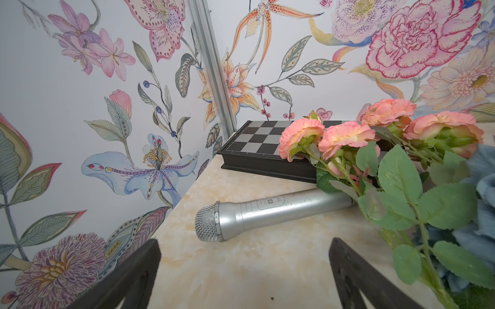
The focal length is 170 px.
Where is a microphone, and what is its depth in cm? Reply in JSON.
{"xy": [267, 211], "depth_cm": 22.7}
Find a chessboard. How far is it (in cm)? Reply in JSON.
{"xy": [257, 139], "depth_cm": 38.4}
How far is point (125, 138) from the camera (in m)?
0.303
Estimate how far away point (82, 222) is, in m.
0.252
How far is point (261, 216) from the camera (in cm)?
22.6
